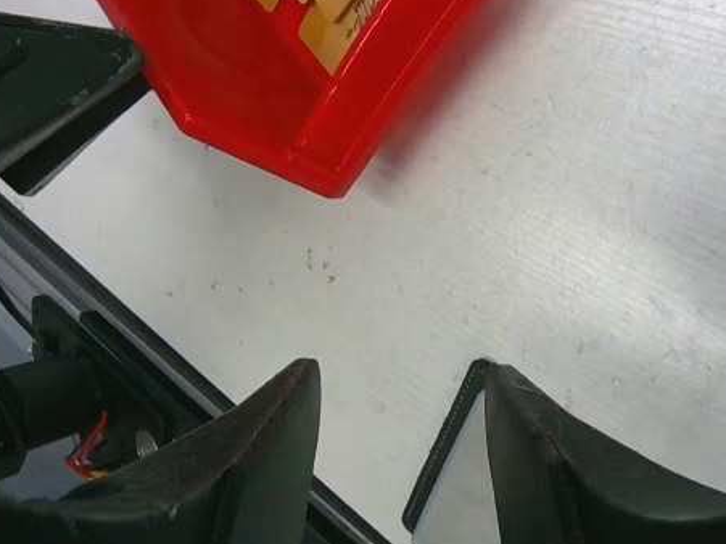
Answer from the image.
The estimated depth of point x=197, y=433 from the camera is 9.8 cm.
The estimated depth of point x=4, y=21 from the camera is 22.1 cm.
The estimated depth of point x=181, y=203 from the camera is 39.2 cm.
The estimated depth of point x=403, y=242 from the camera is 28.0 cm.
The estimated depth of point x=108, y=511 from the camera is 6.2 cm.
